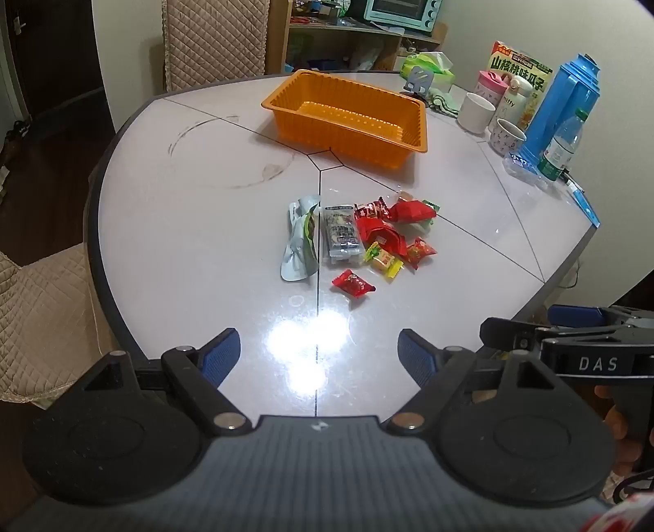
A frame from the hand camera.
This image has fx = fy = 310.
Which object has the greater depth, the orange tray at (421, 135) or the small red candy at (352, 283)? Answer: the orange tray
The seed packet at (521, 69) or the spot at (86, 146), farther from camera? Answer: the spot at (86, 146)
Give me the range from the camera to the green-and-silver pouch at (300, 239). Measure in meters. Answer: 0.348 metres
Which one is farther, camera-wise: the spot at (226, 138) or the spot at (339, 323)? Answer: the spot at (226, 138)
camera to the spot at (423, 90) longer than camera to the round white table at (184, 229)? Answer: yep
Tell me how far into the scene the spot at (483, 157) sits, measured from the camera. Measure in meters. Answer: 0.591 metres
